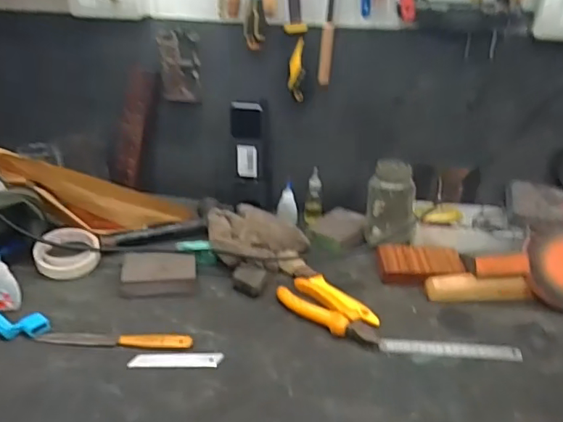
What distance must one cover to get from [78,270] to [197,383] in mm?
283

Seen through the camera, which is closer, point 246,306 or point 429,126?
point 246,306

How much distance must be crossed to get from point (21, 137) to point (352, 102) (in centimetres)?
63.0

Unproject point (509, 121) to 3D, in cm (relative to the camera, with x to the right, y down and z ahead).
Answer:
(34.8, -13.7, 80.3)

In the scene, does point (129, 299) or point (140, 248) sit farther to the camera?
point (140, 248)

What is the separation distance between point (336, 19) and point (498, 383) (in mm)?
533

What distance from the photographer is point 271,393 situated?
0.567 metres

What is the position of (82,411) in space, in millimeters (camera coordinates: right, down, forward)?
(-204, 205, 537)

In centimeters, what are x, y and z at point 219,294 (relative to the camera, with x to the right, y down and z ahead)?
(-8.6, 11.5, 72.5)

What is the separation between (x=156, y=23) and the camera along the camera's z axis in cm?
84.7

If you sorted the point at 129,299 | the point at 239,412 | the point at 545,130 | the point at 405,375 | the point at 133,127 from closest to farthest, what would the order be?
the point at 239,412 < the point at 405,375 < the point at 129,299 < the point at 545,130 < the point at 133,127

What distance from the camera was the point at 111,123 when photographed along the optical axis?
3.021 feet

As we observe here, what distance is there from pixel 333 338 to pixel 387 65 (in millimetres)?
436

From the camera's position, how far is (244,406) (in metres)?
0.549

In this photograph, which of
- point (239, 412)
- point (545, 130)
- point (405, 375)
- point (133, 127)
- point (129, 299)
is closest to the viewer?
point (239, 412)

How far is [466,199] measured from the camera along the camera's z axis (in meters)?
0.874

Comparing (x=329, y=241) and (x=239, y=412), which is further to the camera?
(x=329, y=241)

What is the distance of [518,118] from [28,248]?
74.8 centimetres

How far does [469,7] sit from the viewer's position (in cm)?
74.6

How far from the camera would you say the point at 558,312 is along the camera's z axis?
710mm

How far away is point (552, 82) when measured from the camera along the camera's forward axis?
2.534ft

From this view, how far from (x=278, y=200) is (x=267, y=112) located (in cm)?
15.2

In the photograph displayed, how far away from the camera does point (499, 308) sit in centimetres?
71.8
